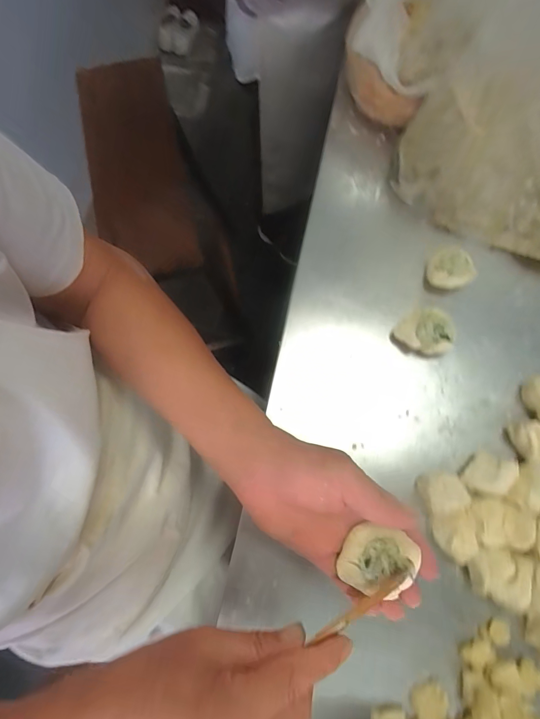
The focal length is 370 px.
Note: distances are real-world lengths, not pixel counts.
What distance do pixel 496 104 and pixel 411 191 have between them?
13.0 cm

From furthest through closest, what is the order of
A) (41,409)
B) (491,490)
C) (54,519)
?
(491,490), (54,519), (41,409)

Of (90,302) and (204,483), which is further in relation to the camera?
(204,483)

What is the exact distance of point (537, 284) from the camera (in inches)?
17.34

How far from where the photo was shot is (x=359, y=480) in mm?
266

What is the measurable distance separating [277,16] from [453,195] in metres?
0.556

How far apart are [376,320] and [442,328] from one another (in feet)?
0.235

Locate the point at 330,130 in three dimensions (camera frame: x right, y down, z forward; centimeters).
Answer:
(8.9, -33.6, 54.6)

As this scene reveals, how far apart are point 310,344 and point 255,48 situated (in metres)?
0.688

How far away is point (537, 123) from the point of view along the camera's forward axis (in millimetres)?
346

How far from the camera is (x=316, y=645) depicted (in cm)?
24.5

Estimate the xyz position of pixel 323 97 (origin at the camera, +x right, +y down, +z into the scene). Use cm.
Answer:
(12.5, -60.5, 86.2)

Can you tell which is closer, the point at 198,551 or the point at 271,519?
the point at 271,519

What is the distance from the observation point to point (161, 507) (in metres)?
0.425

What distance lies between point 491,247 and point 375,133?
22.9 centimetres

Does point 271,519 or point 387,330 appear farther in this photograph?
point 387,330

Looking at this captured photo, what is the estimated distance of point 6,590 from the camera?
0.246 metres

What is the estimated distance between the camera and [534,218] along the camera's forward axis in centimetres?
41.5

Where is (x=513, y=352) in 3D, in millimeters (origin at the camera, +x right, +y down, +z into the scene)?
(277, -7, 421)

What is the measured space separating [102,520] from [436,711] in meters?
0.343

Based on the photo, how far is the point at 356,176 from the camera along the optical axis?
50.3 centimetres

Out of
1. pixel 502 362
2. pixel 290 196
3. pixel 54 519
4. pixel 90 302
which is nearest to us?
pixel 54 519

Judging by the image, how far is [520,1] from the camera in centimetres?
36.0
